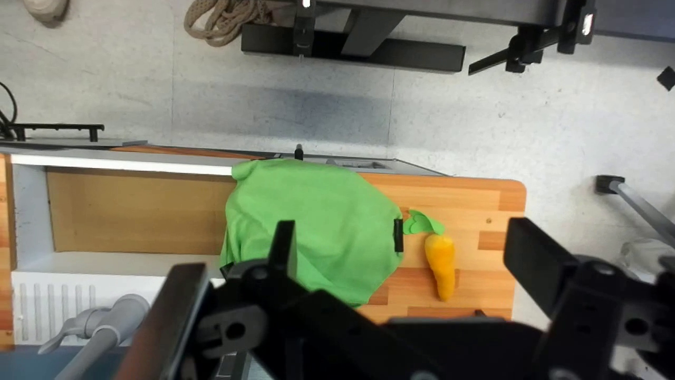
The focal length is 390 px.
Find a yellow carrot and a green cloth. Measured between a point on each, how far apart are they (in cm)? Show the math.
Yellow carrot: at (442, 264), depth ≈ 54.2 cm
Green cloth: at (327, 216), depth ≈ 55.6 cm
Gap in the image plane ≈ 17.5 cm
Depth gap = 55.6 - 54.2 = 1.4 cm
Straight-line distance = √(gap in the image plane² + depth gap²) = √(17.5² + 1.4²) = 17.6 cm
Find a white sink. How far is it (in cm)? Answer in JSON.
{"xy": [126, 163], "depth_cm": 54.8}
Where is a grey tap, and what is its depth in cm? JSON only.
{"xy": [131, 311], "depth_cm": 54.3}
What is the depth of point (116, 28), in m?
1.038
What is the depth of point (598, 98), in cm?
112.3
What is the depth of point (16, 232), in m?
0.557
